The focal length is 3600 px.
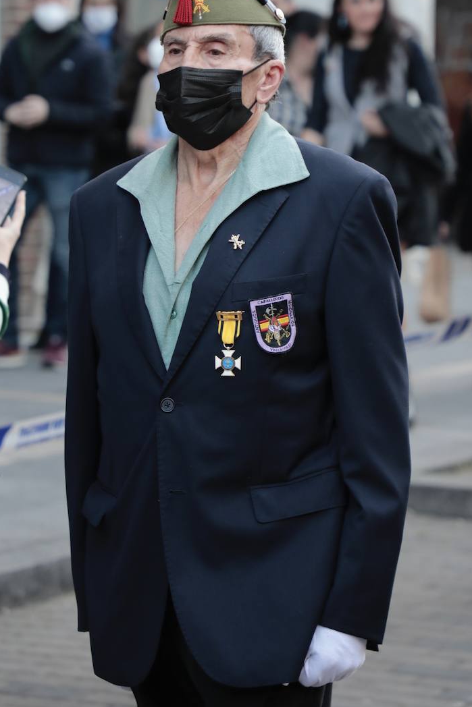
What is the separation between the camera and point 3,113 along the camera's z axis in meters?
21.0

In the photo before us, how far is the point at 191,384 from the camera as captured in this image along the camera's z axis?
6.07 m

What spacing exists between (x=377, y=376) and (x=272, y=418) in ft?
0.66

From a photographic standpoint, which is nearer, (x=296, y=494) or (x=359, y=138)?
(x=296, y=494)

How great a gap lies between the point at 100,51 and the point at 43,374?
1925 millimetres

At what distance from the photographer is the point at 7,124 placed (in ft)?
71.7

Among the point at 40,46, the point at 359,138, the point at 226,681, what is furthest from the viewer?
the point at 40,46

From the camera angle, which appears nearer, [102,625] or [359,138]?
[102,625]

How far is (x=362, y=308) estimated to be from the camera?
6067mm

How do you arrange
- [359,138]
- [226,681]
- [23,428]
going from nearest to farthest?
1. [226,681]
2. [23,428]
3. [359,138]

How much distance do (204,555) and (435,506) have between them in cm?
973

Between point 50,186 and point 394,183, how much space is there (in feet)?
13.4

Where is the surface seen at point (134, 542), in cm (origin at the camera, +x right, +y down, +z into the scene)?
(-17, 33, 617)

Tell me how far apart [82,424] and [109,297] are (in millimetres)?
316

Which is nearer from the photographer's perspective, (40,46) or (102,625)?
(102,625)

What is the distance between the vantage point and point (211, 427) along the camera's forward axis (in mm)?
6056

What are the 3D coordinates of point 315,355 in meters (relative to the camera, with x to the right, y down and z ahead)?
(0.13, 0.00, 6.14)

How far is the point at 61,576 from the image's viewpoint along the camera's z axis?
42.5ft

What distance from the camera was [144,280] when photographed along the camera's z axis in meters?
6.26

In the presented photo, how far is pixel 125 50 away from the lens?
75.5ft

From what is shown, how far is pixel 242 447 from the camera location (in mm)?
6032

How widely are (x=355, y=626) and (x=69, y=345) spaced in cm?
87

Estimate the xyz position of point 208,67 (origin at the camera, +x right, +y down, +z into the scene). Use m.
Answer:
(-0.05, -0.50, 6.23)
